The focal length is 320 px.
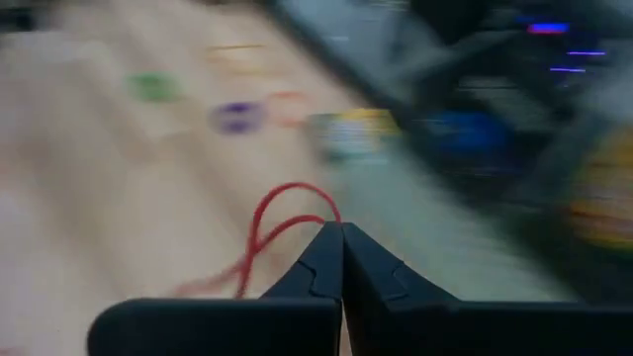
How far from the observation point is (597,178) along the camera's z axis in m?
0.232

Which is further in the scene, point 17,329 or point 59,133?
point 59,133

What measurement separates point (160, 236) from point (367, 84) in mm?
358

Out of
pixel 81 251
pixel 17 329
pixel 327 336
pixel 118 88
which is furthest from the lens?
pixel 118 88

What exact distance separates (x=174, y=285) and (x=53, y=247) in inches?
4.68

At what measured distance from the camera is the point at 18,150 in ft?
1.122

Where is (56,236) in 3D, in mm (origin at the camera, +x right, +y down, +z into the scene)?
(-249, 55, 306)

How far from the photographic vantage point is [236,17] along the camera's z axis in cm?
54.5

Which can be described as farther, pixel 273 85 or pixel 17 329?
pixel 273 85

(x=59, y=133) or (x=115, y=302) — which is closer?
(x=115, y=302)

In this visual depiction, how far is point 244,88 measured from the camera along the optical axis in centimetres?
46.2

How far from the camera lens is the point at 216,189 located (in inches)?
14.53

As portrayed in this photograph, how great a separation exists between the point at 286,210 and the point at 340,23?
470 mm

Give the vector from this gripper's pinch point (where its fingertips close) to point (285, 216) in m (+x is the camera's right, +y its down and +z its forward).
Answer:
(-0.044, 0.024, 0.261)

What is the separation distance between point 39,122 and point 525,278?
61.2 cm

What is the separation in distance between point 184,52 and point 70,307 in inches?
14.17

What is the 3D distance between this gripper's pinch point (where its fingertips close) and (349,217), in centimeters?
28.1

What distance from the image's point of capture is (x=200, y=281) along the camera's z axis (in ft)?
1.029

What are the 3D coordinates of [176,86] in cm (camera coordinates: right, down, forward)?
(-18.9, -12.8, 43.7)

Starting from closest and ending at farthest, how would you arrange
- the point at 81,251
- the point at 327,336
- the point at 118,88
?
the point at 327,336 < the point at 81,251 < the point at 118,88

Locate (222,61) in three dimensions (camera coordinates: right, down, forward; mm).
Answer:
(-139, -178, 480)

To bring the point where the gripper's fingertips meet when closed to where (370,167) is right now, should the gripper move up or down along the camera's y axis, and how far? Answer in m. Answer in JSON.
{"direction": "up", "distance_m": 0.035}

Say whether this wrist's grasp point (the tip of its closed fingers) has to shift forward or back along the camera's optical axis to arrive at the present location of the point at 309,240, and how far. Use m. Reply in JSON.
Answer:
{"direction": "forward", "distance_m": 0.252}

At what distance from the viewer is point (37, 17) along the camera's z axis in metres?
0.442

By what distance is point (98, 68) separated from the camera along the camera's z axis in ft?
1.391

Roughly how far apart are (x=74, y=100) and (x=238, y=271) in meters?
0.298

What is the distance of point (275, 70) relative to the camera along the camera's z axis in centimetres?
49.5
